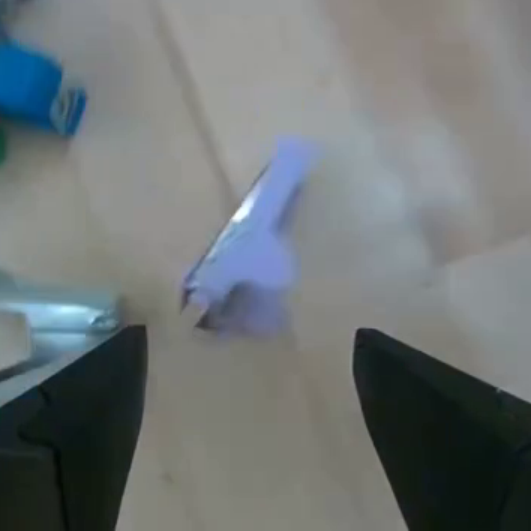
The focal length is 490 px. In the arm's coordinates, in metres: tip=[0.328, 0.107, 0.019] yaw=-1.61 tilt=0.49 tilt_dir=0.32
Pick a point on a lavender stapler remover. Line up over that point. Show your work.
Lavender stapler remover: pixel (248, 260)
Spot straight below the gripper: (264, 338)
Error right in the picture: about -0.001 m
Error up in the picture: about 0.019 m
Picture right, in the arm's axes = (cos(yaw), sin(yaw)) = (cos(-1.61), sin(-1.61)) = (-0.039, -0.999)
Picture up, in the arm's axes = (-sin(yaw), cos(yaw)) = (0.999, -0.039)
Move = error right * picture right + error up * picture up = -0.001 * (-0.039, -0.999) + 0.019 * (0.999, -0.039) = (0.019, 0.000) m
New position = tip + move = (0.328, 0.107) + (0.019, 0.000) = (0.347, 0.107) m
Distance to move = sqrt(0.019^2 + 0.000^2) = 0.019 m
Lined up before moving (within 0.02 m)? 0.019 < 0.02, so yes
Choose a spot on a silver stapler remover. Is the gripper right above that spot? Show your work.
Silver stapler remover: pixel (63, 312)
Spot straight below the gripper: (264, 338)
Error right in the picture: about -0.054 m
Error up in the picture: about 0.008 m
Picture right, in the arm's axes = (cos(yaw), sin(yaw)) = (cos(-1.61), sin(-1.61)) = (-0.039, -0.999)
Picture up, in the arm's axes = (-sin(yaw), cos(yaw)) = (0.999, -0.039)
Move = error right * picture right + error up * picture up = -0.054 * (-0.039, -0.999) + 0.008 * (0.999, -0.039) = (0.010, 0.054) m
New position = tip + move = (0.328, 0.107) + (0.010, 0.054) = (0.338, 0.161) m
Distance to move = sqrt(0.010^2 + 0.054^2) = 0.055 m
Lined up (within 0.02 m)? 0.055 >= 0.02, so no
